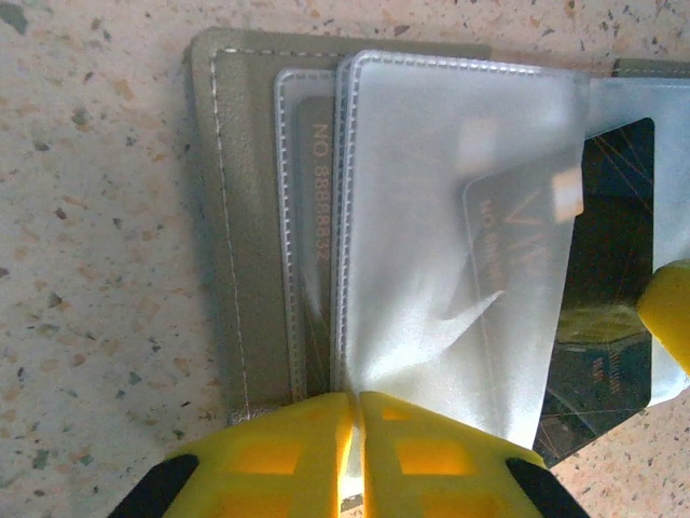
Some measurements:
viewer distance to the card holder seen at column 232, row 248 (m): 0.082
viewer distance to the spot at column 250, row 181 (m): 0.081
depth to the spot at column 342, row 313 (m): 0.089
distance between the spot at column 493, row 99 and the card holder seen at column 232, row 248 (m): 0.062
